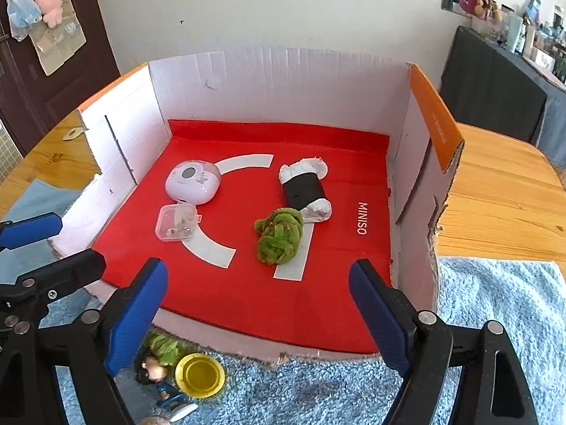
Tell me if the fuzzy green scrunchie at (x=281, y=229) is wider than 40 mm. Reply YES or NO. NO
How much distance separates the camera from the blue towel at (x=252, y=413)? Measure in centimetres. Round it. Around 12 cm.
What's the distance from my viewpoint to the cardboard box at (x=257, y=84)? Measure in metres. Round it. 0.25 m or so.
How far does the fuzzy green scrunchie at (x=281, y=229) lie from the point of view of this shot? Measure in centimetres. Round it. Depth: 18 cm.
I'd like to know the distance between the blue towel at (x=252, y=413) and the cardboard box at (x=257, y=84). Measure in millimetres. roughly 277 mm
